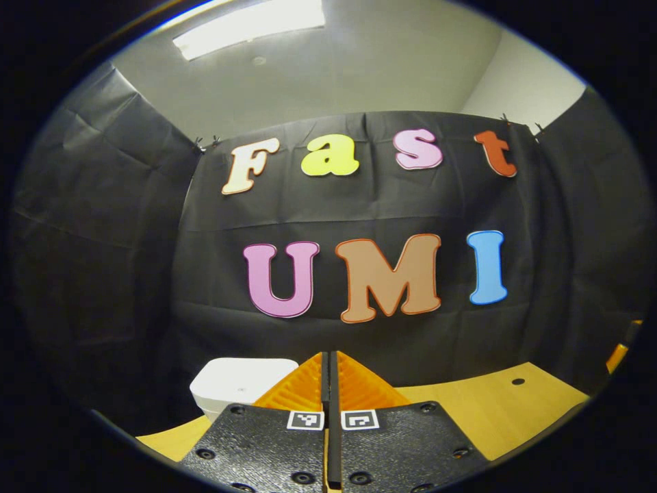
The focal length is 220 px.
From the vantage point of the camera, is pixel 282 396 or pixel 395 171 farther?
pixel 395 171

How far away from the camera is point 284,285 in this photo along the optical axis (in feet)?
2.334

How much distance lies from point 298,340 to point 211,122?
228.7cm

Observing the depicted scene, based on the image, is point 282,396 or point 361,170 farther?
point 361,170

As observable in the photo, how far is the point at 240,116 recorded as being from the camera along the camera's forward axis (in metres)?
1.643

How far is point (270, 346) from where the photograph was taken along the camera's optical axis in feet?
2.270

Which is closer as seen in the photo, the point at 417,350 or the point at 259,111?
the point at 417,350

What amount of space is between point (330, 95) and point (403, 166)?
5.242 feet

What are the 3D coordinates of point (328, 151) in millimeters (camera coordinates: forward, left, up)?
(778, 3, 424)

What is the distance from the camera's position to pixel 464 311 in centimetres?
55.4

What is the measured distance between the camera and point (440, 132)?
2.150ft

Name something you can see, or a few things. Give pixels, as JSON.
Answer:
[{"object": "wooden table", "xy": [497, 410]}, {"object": "white desktop bin", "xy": [239, 380]}]

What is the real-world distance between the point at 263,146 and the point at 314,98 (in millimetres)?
1309

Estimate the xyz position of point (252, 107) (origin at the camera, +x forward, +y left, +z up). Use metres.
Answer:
(1.561, 0.725, 1.504)

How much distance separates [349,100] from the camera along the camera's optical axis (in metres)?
1.644

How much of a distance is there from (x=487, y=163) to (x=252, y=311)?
3.526ft

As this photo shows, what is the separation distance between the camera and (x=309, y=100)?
5.365 feet

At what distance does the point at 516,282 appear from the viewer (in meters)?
0.504
